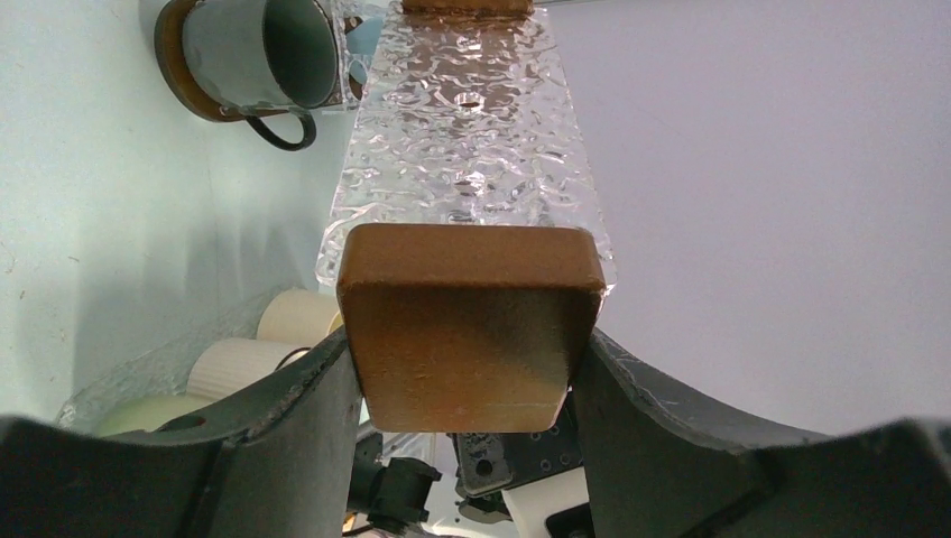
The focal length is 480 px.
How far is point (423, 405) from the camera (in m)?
0.142
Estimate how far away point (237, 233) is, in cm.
47.1
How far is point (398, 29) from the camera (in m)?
0.204
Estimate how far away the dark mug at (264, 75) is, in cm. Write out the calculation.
Physical span ~ 11.1 cm
Opposite edges: (192, 75), (335, 75)
Span in the image = 335 - 192 = 143 px
Distance from the camera = focal length * physical span / span in the image = 480 * 11.1 / 143 = 37.3 cm
